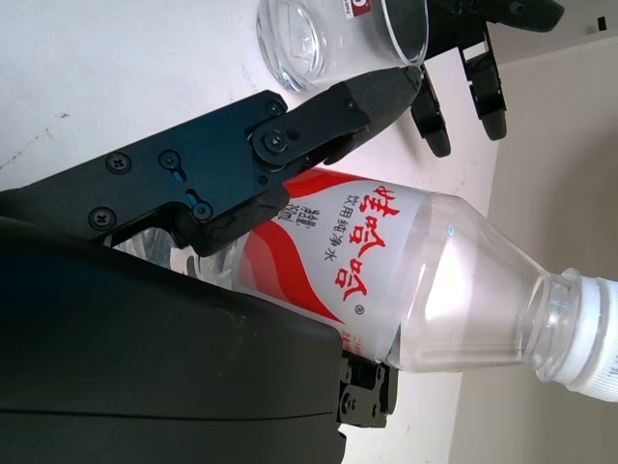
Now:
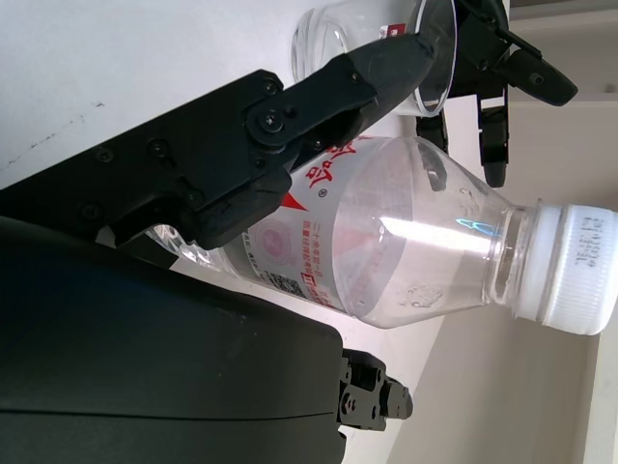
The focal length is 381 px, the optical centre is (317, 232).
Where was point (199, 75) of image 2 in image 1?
[165, 73]
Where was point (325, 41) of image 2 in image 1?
[290, 21]
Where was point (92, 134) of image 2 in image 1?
[62, 148]
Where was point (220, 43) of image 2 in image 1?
[180, 38]
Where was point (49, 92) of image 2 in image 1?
[5, 108]
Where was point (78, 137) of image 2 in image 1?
[48, 153]
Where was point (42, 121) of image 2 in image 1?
[3, 140]
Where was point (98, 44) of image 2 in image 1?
[49, 52]
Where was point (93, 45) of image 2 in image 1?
[43, 54]
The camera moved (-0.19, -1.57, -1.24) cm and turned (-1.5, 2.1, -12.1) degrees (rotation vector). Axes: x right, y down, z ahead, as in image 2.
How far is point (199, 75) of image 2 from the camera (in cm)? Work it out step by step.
In image 1: (165, 73)
Lens distortion: small
Corrected for the turn = (165, 73) rotated by (1.5, -2.1, 12.1) degrees = (186, 28)
Disparity in y = 28 - 75 = -47 px
Pixels from centre = 28 - 232 = -204 px
Depth = (focal length * move down - pixels from centre * move ahead) / disparity = (381 * (-1.57) - (-204) * (-1.24)) / (-47) = (-598.17 - 252.96) / (-47) = -851.13 / (-47) = 18.1 cm
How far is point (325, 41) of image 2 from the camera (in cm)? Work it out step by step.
In image 1: (290, 21)
Lens distortion: small
Corrected for the turn = (290, 21) rotated by (1.5, -2.1, 12.1) degrees = (322, 5)
Disparity in y = 5 - 41 = -36 px
Pixels from centre = 5 - 232 = -227 px
Depth = (focal length * move down - pixels from centre * move ahead) / disparity = (381 * (-1.57) - (-227) * (-1.24)) / (-36) = (-598.17 - 281.48) / (-36) = -879.65 / (-36) = 24.4 cm
